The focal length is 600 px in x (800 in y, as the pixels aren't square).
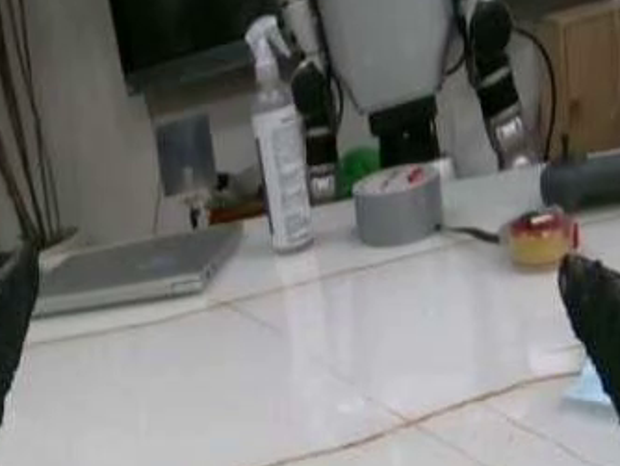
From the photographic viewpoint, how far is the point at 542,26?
83.64 inches

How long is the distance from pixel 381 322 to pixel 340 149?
1.952 meters

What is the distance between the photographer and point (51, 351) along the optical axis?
2.144ft

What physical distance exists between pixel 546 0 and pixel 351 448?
6.938ft

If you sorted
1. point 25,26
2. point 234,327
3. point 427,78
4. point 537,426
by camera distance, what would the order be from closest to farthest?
point 537,426
point 234,327
point 427,78
point 25,26

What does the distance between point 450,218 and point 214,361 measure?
1.062ft

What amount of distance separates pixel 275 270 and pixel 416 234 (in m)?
0.164

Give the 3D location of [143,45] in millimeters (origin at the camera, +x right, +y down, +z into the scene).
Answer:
(-685, -576, 2424)

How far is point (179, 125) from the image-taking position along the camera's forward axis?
2021 millimetres

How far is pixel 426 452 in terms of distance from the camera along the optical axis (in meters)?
0.388

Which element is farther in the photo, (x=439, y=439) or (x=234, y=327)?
(x=234, y=327)

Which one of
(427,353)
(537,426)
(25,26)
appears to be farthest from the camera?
(25,26)

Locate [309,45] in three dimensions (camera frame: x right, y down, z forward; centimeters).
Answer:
(-0.6, -23.3, 101.9)

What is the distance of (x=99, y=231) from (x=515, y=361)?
8.414ft

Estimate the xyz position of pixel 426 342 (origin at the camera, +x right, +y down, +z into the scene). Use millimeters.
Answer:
(92, 67, 504)

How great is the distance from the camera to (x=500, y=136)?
99.6cm

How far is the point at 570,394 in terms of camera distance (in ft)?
1.315

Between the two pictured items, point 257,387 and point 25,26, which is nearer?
point 257,387

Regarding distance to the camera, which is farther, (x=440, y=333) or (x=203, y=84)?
(x=203, y=84)

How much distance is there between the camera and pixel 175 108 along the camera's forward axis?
8.450 feet

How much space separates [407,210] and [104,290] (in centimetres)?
37.3

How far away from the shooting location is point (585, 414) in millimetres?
389

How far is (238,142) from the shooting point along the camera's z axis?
256.4 cm
